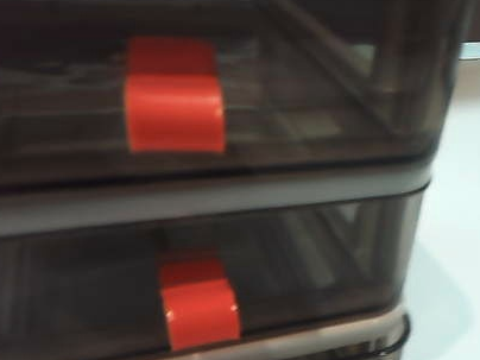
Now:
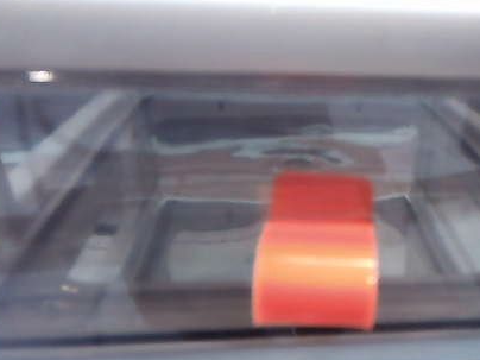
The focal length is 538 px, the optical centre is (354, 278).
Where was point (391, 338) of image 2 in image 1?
[250, 175]
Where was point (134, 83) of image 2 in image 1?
out of view
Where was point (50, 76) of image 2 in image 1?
out of view
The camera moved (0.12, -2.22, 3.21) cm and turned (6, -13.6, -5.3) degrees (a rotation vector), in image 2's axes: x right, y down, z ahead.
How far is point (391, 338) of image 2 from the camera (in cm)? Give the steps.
Match in image 1: (250, 175)
Lens distortion: small
Corrected for the turn = (250, 175) rotated by (-6, 13.6, 5.3) degrees = (387, 231)
Shift in y = 231 - 338 = -107 px
Pixels from centre = 231 - 278 = -47 px
Depth = (focal length * move down - pixels from centre * move ahead) / shift = (538 * (-2.22) - (-47) * 3.21) / (-107) = (-1194.36 - (-150.87)) / (-107) = -1043.49 / (-107) = 9.8 cm
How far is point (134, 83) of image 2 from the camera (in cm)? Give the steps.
Match in image 1: out of view, so can't triangulate
Depth by eye: about 6.9 cm
